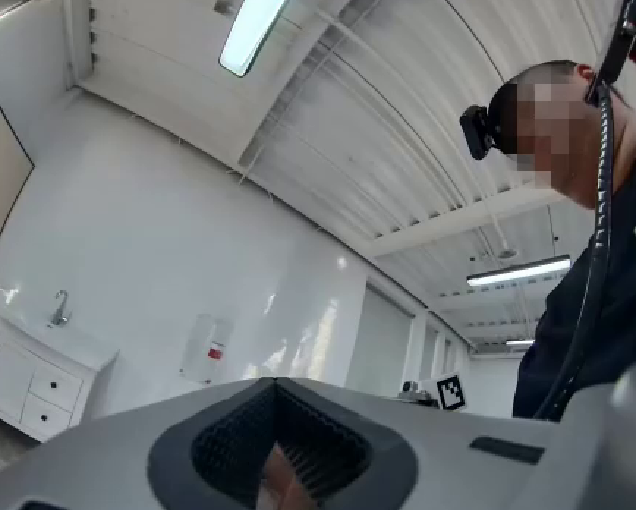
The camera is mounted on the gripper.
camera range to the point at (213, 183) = 2.0m
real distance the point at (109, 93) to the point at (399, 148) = 2.8m
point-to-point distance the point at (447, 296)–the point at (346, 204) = 2.7m
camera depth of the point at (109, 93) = 1.3m
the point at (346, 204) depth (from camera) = 2.5m
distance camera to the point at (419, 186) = 2.1m
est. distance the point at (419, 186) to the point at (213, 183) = 2.0m
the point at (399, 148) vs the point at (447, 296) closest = The point at (399, 148)
